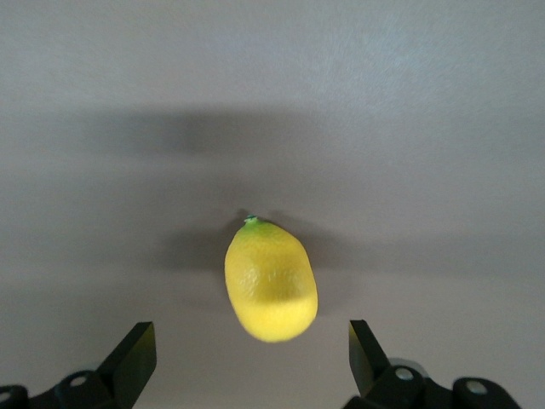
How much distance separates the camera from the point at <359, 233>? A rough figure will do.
About 25 cm.
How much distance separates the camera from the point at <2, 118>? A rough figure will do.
About 24 cm.
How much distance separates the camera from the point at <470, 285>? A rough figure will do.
About 26 cm.
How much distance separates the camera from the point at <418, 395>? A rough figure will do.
About 9 cm.
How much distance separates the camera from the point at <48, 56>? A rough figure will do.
About 22 cm.
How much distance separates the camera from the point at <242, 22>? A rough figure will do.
About 21 cm.
